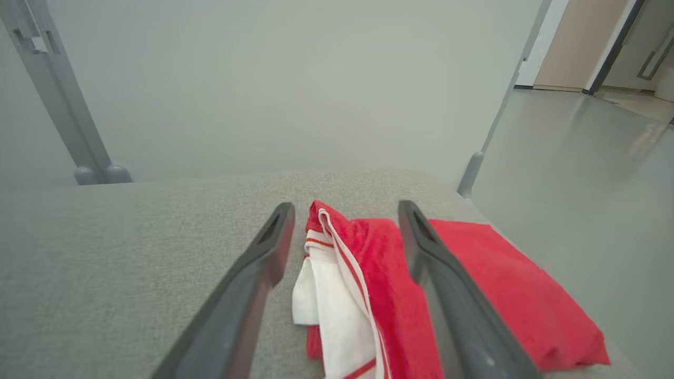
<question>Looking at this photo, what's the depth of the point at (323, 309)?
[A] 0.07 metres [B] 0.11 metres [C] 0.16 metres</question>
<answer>[C] 0.16 metres</answer>
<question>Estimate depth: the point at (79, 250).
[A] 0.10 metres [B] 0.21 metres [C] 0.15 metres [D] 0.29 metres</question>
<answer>[B] 0.21 metres</answer>
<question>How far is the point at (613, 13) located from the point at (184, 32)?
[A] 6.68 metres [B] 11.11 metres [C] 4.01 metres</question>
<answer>[C] 4.01 metres</answer>
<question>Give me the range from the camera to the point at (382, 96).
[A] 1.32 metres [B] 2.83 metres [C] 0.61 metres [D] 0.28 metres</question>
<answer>[C] 0.61 metres</answer>
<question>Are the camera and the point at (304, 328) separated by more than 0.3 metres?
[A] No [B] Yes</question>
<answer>[A] No</answer>
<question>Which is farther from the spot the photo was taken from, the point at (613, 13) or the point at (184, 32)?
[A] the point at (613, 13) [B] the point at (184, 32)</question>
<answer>[A] the point at (613, 13)</answer>
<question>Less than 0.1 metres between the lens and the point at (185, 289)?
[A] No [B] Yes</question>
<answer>[A] No</answer>
